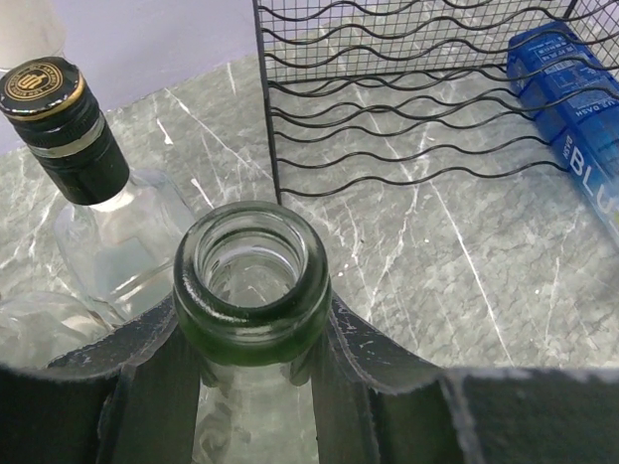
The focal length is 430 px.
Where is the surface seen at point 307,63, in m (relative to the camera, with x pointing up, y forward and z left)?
(0.227, 0.576, 0.003)

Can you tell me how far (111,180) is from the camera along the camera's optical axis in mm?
167

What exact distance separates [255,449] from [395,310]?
16.8 cm

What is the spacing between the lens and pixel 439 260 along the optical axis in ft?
1.384

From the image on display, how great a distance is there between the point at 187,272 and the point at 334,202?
36.8cm

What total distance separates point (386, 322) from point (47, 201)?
14.93 inches

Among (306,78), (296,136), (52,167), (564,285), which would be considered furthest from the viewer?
(306,78)

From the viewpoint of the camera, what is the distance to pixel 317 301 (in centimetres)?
9.6

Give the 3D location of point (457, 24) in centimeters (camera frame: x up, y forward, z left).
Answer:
(28.1, 59.2, -19.9)

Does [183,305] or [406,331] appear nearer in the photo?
[183,305]

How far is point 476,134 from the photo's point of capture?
1.675ft

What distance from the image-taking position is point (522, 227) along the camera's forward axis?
0.445 metres

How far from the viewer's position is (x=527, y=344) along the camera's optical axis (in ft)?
1.249

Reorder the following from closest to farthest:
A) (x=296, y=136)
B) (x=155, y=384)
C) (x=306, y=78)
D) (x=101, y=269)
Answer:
(x=155, y=384) < (x=101, y=269) < (x=296, y=136) < (x=306, y=78)

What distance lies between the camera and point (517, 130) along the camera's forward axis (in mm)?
516

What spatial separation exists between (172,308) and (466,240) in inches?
14.97

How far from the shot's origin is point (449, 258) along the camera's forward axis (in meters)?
0.424

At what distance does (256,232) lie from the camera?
107mm

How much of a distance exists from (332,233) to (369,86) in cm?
22.3

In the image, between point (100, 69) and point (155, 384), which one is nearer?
point (155, 384)

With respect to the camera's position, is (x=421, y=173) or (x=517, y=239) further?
(x=421, y=173)

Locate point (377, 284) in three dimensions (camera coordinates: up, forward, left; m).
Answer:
(-0.049, 0.407, -0.062)

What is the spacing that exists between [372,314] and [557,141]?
0.278 meters
